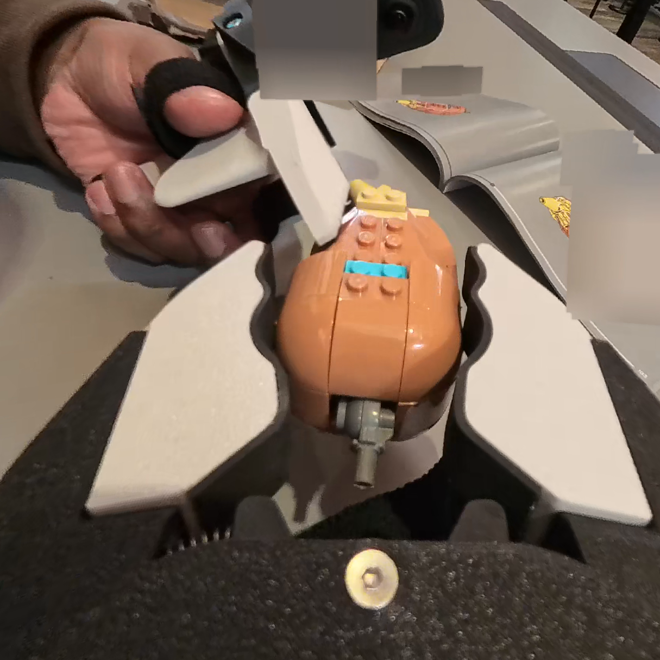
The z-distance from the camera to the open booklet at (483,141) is 30.7 centimeters.
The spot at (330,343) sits 9.9 centimeters from the camera.
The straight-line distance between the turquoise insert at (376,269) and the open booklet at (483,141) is 26.1 centimeters.
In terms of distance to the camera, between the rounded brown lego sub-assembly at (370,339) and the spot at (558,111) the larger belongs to the spot at (558,111).
